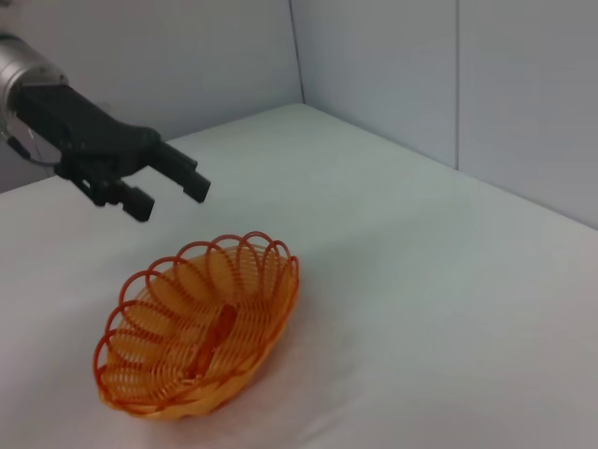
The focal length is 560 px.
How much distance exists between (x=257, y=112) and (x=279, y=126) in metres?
0.093

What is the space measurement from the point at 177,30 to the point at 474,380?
67.7 centimetres

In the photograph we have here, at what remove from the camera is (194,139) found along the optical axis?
0.867 m

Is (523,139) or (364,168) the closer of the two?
(523,139)

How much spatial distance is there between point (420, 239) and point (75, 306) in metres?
0.322

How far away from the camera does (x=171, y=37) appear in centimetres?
84.0

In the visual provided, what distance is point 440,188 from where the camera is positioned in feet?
1.999

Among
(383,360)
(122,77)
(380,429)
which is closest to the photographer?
(380,429)

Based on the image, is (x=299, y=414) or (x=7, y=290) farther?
(x=7, y=290)

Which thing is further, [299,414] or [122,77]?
[122,77]

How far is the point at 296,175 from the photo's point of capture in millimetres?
697

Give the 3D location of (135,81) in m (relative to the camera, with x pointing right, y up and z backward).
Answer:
(-0.252, 0.215, -0.848)

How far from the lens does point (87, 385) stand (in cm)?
42.1

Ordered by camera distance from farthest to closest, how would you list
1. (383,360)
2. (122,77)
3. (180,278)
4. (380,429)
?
1. (122,77)
2. (180,278)
3. (383,360)
4. (380,429)

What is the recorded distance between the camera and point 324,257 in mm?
524

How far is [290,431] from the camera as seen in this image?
35.6cm

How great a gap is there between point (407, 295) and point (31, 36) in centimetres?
63.6

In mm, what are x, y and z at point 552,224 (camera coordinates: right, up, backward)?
(224, 1, -516)

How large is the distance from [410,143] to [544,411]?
0.425 m

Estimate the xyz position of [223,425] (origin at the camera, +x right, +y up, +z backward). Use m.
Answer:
(-0.053, -0.129, -0.369)

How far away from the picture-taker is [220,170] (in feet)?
2.444

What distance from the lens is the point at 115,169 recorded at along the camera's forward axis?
1.294 feet

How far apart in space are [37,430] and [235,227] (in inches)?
10.82
